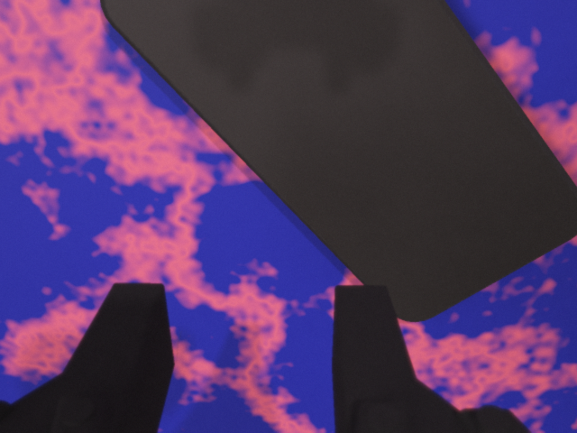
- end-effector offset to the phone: Right: 1 inch, up: 0 inches, forward: 3 inches.
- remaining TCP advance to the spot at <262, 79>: 3 inches.
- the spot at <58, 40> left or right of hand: Left.
